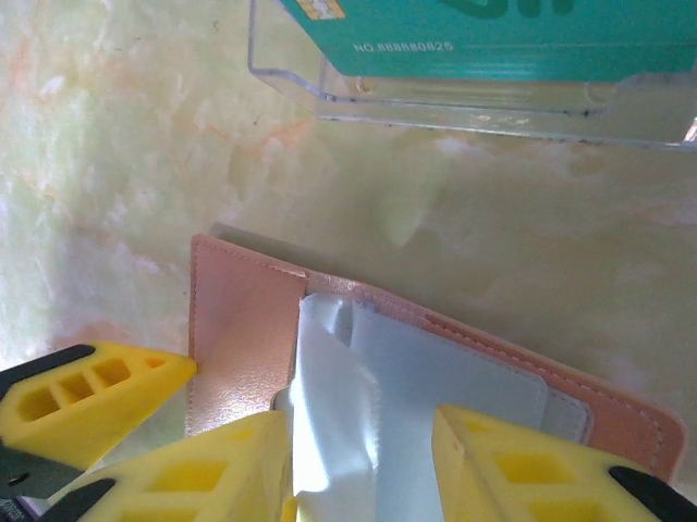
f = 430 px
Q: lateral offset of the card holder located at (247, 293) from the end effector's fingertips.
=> 4.0 cm to the left
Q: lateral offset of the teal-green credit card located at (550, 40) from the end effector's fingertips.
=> 3.9 cm to the right
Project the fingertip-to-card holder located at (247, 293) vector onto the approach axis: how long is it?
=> 6.6 cm
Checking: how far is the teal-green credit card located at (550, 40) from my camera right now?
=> 8.5 cm
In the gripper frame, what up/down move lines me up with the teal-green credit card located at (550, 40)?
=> 7.7 cm up
